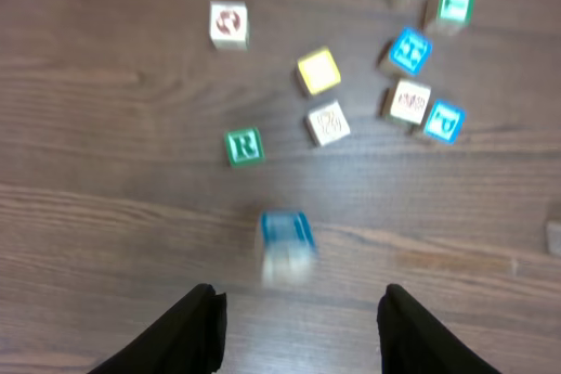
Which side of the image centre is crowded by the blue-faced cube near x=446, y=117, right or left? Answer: Right
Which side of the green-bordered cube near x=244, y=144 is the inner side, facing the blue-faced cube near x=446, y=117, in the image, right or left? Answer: Right
